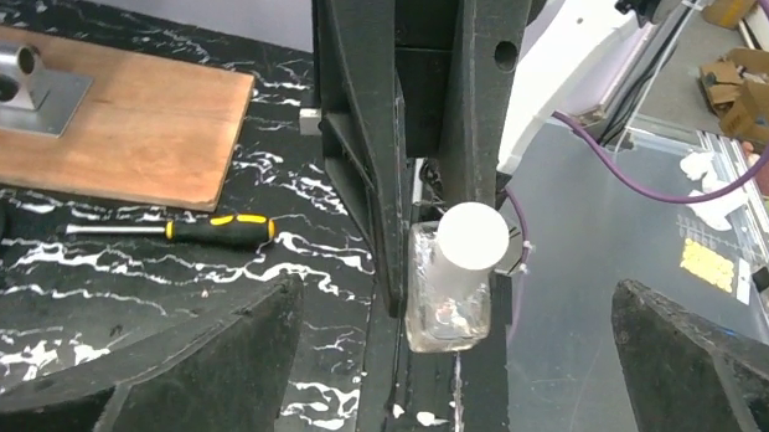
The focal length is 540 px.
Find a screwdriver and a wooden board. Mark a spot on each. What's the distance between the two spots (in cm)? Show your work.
Screwdriver: pixel (241, 231), depth ≈ 55.4 cm
Wooden board: pixel (142, 150), depth ≈ 59.2 cm
Offset across the image ≈ 15.6 cm
Depth offset = 59.2 - 55.4 = 3.8 cm
Straight-line distance = √(offset across the image² + depth offset²) = √(15.6² + 3.8²) = 16.1 cm
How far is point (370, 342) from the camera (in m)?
0.552
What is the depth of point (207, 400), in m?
0.094
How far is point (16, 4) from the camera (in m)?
0.685
